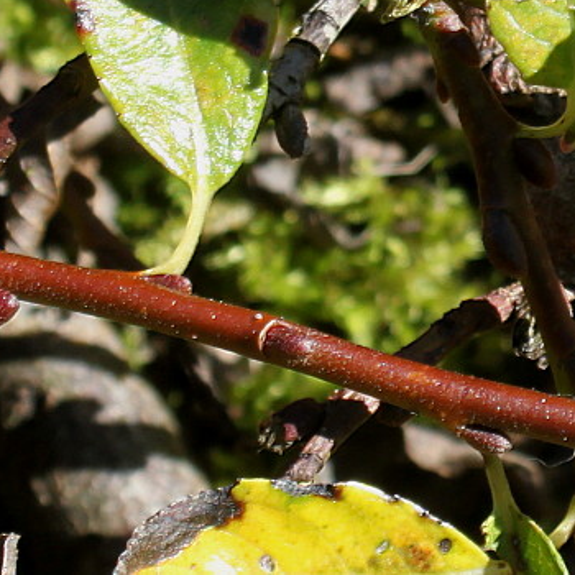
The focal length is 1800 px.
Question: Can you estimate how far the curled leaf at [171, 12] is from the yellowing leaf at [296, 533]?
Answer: roughly 3.5cm

